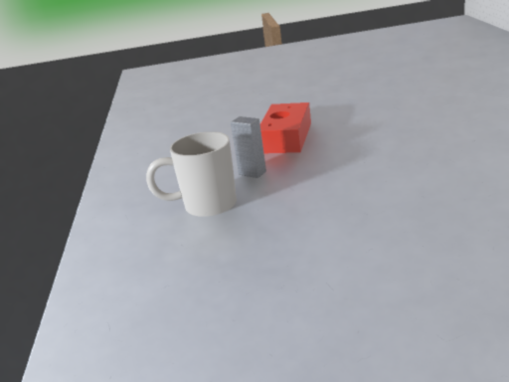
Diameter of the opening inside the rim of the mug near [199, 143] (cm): 7.0 cm
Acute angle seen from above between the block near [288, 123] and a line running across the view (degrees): 77°
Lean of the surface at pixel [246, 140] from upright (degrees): 0°
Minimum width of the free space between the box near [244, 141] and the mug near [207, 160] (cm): 4.4 cm
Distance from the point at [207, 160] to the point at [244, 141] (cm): 11.0 cm
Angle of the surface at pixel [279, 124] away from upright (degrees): 89°
